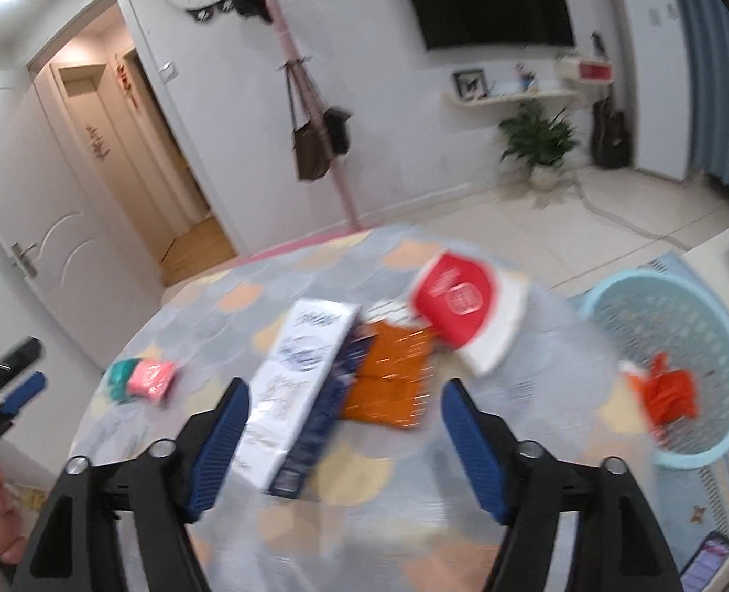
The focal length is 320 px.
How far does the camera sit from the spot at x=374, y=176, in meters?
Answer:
It's 1.666 meters away.
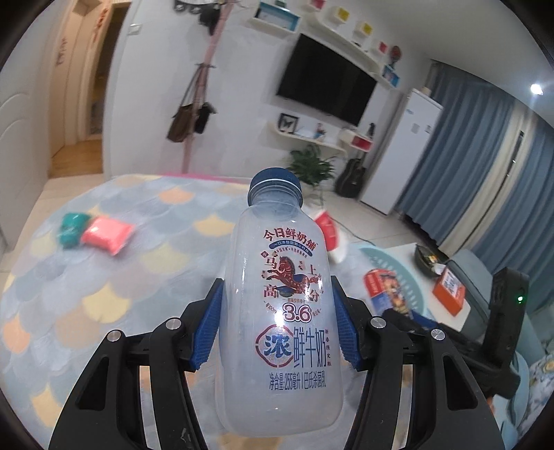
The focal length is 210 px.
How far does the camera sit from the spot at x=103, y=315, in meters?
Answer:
It's 0.145 meters away.
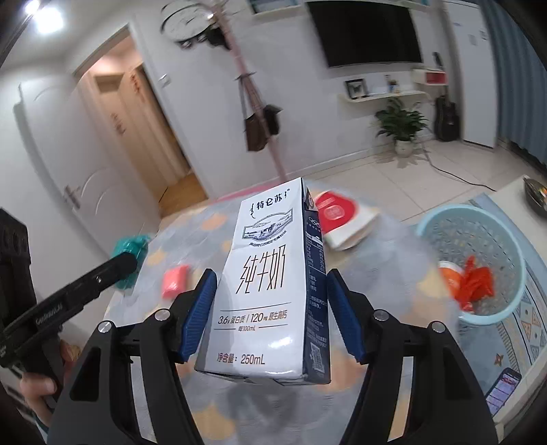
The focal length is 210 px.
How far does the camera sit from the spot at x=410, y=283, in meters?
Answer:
It's 0.187 meters away.
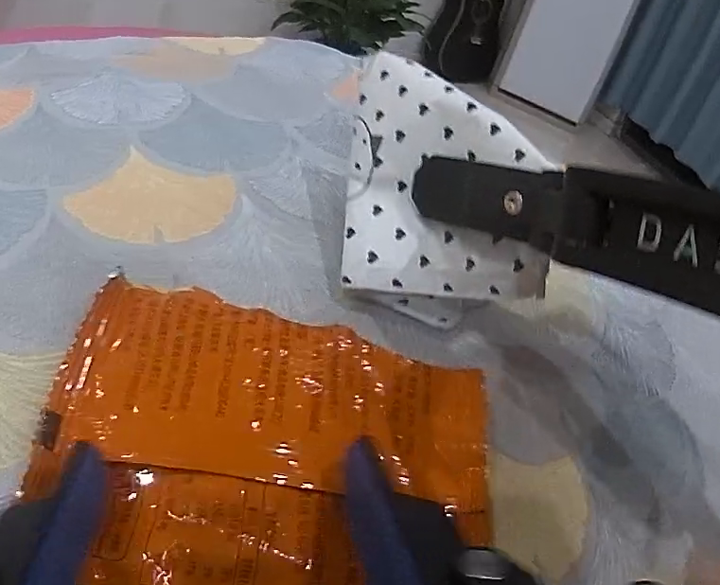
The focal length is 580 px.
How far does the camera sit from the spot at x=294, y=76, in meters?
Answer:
It's 0.267 meters away.
